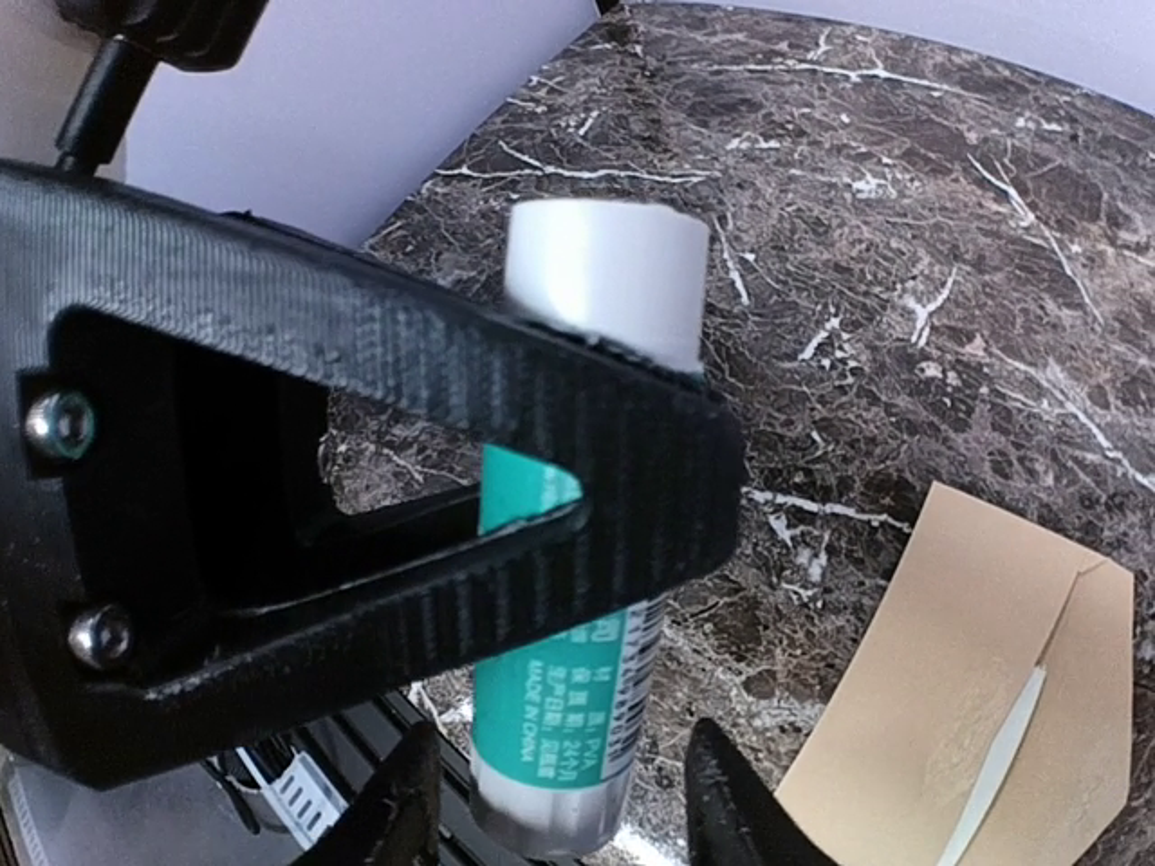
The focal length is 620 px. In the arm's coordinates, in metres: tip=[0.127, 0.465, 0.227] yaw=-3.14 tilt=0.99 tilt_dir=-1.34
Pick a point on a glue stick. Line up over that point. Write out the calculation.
Glue stick: pixel (596, 269)
Spot straight below the gripper: (563, 748)
Offset right in the image ~ 0.024 m
Offset up in the image ~ 0.043 m
Image right, in the arm's axes = (cos(yaw), sin(yaw)) = (cos(-3.14), sin(-3.14)) = (-1.000, -0.002)
Image up, in the arm's axes = (-sin(yaw), cos(yaw)) = (0.002, -1.000)
Move = offset right * image right + offset up * image up = 0.024 * (-1.000, -0.002) + 0.043 * (0.002, -1.000) = (-0.024, -0.043) m
Goal = tip + move = (0.127, 0.465) + (-0.024, -0.043) = (0.103, 0.422) m
Distance to move = sqrt((-0.024)**2 + (-0.043)**2) = 0.049 m
Lined up before the move (within 0.02 m)? 0.049 >= 0.02, so no
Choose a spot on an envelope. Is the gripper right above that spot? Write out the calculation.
Envelope: pixel (971, 735)
Spot straight below the gripper: (563, 748)
Offset right in the image ~ 0.127 m
Offset up in the image ~ -0.014 m (measured parallel to the ground, though from here the point appears above the landing spot)
Image right, in the arm's axes = (cos(yaw), sin(yaw)) = (cos(-3.14), sin(-3.14)) = (-1.000, -0.002)
Image up, in the arm's axes = (-sin(yaw), cos(yaw)) = (0.002, -1.000)
Move = offset right * image right + offset up * image up = 0.127 * (-1.000, -0.002) + (-0.014) * (0.002, -1.000) = (-0.127, 0.014) m
Goal = tip + move = (0.127, 0.465) + (-0.127, 0.014) = (0.000, 0.479) m
Distance to move = sqrt((-0.127)**2 + 0.014**2) = 0.128 m
Lined up (within 0.02 m)? 0.128 >= 0.02, so no
